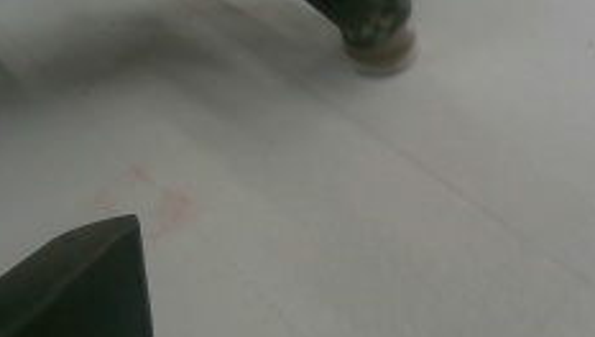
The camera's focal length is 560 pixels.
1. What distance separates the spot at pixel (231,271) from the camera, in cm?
24.0 centimeters
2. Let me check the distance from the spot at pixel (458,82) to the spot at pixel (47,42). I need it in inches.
9.9 inches
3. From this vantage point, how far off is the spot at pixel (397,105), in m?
0.277 meters
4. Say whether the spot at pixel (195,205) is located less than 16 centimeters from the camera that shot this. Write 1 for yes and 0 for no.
0
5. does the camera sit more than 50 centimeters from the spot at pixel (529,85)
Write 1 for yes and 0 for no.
0
